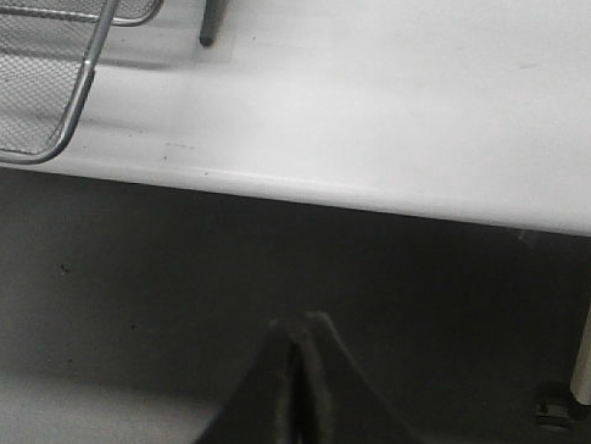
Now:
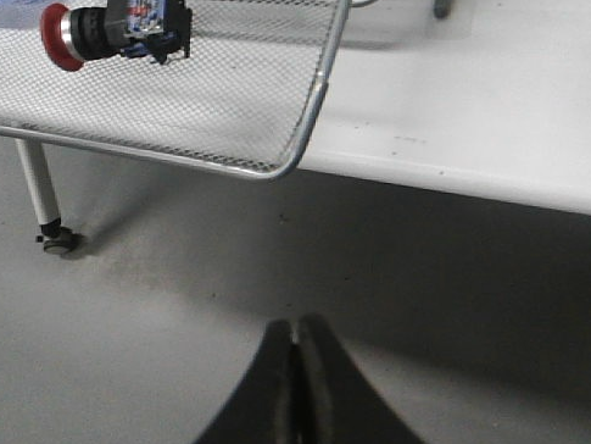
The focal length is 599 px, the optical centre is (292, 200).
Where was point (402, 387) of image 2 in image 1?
[191, 431]
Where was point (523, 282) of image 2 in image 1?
[301, 316]
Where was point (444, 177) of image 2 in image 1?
[210, 178]
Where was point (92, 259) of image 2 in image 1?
out of view
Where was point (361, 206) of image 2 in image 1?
[149, 253]
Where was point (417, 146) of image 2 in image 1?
[186, 152]
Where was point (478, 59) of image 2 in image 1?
[238, 80]
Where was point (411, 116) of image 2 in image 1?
[181, 126]
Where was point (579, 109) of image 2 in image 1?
[317, 122]
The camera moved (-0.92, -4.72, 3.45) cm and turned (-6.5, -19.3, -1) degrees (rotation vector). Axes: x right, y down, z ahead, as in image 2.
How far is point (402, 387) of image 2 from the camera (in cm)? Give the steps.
Same point in image 1: (191, 431)
Lens distortion: small
Without the rotation = (191, 431) rotated by (6.5, 19.3, 1) degrees = (392, 355)
Disparity in y = 355 − 387 = -32 px
Pixels from centre = 355 − 200 = 155 px
Depth = (focal length × move down − pixels from centre × move ahead) / disparity = (599 × (-4.72) − 155 × 3.45) / (-32) = (-2827.28 − 534.75) / (-32) = -3362.03 / (-32) = 105.1 cm
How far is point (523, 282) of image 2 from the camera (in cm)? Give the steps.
Same point in image 1: (301, 316)
Lens distortion: small
Without the rotation = (301, 316) rotated by (6.5, 19.3, 1) degrees = (509, 253)
Disparity in y = 253 − 282 = -29 px
Pixels from centre = 253 − 200 = 53 px
Depth = (focal length × move down − pixels from centre × move ahead) / disparity = (599 × (-4.72) − 53 × 3.45) / (-29) = (-2827.28 − 182.85) / (-29) = -3010.13 / (-29) = 103.8 cm
